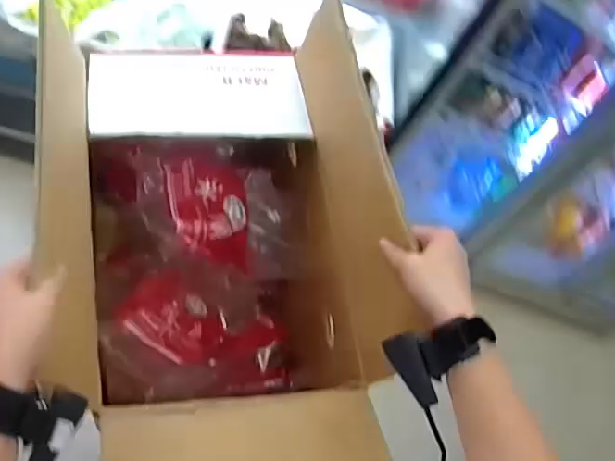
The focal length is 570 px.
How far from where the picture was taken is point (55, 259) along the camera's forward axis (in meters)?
0.45

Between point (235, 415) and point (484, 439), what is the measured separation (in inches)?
10.01

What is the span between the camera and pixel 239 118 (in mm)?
708

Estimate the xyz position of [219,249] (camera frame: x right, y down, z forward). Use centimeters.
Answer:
(-11.3, 2.5, 73.1)

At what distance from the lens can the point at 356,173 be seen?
0.63m

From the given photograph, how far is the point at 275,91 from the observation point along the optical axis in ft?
2.46

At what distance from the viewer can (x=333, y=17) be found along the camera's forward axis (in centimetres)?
64.9

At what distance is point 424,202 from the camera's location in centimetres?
185.2

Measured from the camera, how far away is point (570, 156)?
1.65 metres

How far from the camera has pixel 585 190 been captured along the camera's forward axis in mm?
1769

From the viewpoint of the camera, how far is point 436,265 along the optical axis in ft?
1.62

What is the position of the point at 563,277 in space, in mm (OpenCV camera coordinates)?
(1002, 166, 2045)

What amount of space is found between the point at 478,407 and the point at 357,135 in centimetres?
31.7

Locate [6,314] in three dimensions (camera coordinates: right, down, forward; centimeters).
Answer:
(-22.9, 6.4, 38.9)
